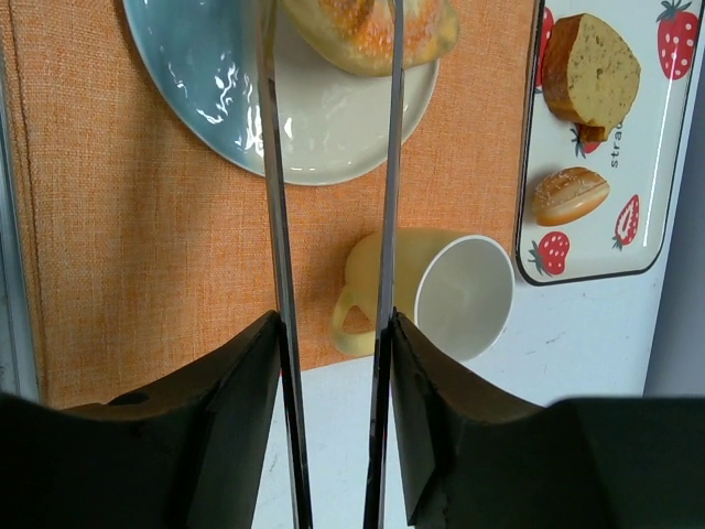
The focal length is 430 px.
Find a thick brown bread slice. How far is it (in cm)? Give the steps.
Location: (590, 72)
Endpoints: (552, 111), (622, 38)
Span in the image = sqrt((622 - 552)^2 + (111 - 38)^2) = 101 px
Physical span ≈ 9.6 cm
Distance = focal length * physical span / span in the image = 430 * 9.6 / 101 = 40.9 cm
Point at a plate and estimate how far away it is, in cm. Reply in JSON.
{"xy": [194, 43], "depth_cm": 24.2}
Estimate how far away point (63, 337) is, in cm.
23.8
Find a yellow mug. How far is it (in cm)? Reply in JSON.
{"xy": [454, 278], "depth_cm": 29.5}
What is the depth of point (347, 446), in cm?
36.5
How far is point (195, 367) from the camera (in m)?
0.094
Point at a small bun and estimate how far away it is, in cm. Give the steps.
Location: (566, 195)
Endpoints: (533, 210), (605, 179)
Span in the image = sqrt((605 - 533)^2 + (210 - 179)^2) = 78 px
Physical span ≈ 7.2 cm
Distance = focal length * physical span / span in the image = 430 * 7.2 / 78 = 39.7 cm
